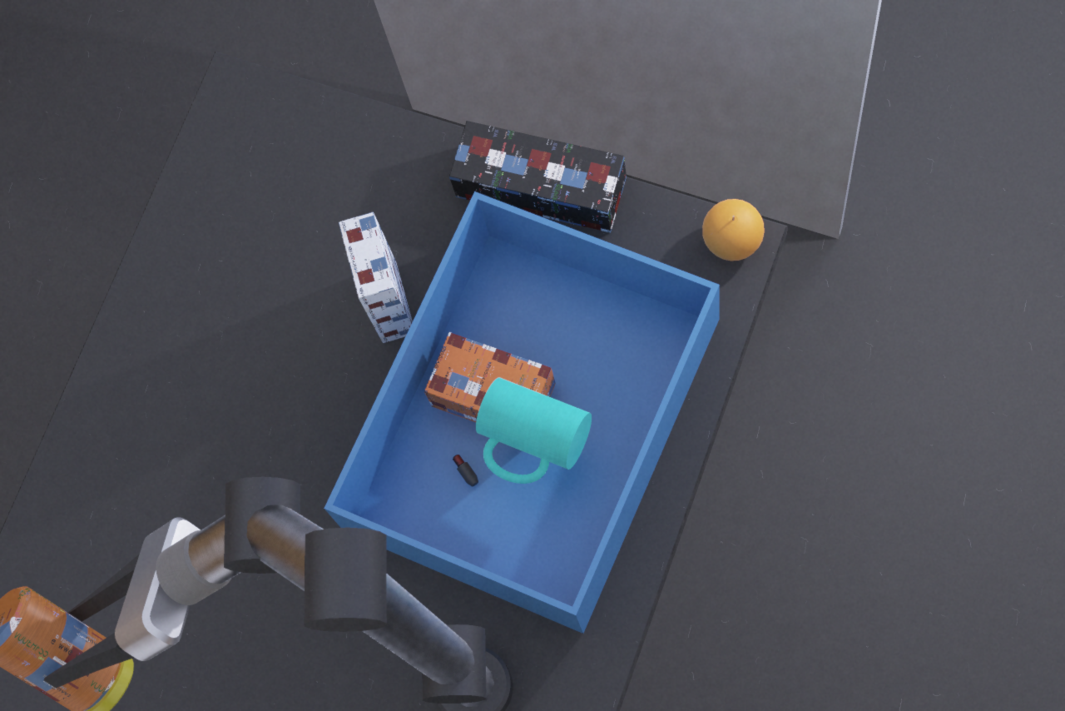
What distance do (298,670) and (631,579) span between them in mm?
389

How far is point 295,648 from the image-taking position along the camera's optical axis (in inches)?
85.18

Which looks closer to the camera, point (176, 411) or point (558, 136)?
point (176, 411)

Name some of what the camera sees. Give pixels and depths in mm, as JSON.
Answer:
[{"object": "jar", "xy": [52, 646], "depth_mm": 1775}, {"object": "plug", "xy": [465, 470], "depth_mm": 2190}]

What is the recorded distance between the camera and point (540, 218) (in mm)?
2164

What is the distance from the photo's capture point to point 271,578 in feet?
7.187

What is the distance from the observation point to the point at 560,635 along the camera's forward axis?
2141 mm

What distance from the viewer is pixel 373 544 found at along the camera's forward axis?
150.5 centimetres

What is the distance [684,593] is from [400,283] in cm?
99.2

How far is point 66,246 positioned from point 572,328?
1381mm

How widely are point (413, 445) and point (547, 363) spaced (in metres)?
0.183

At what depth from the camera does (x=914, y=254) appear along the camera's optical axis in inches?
124.90

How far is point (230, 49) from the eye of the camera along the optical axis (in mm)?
3403

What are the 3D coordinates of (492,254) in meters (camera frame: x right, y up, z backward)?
(-0.048, 0.121, -2.282)

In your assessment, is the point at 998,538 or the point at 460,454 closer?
the point at 460,454

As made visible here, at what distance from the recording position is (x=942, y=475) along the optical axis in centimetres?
305.7

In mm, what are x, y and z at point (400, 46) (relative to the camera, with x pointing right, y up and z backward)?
(-213, 499, -3089)

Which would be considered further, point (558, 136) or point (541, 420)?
point (558, 136)
